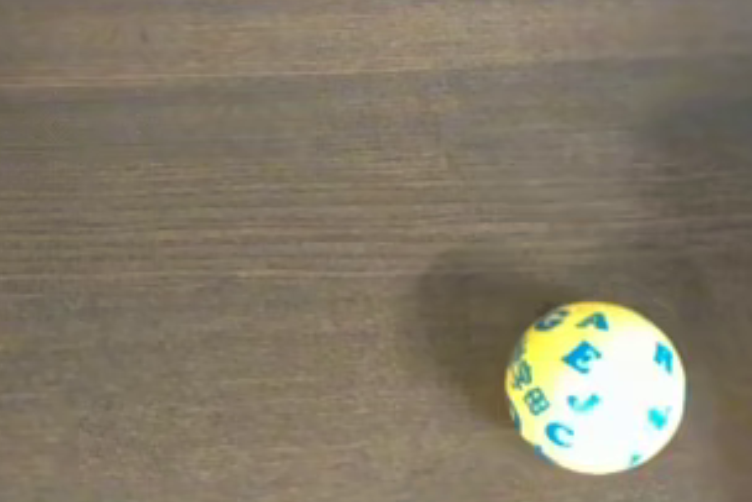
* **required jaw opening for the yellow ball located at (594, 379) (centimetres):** 6.4
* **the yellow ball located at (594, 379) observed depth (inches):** 11.4
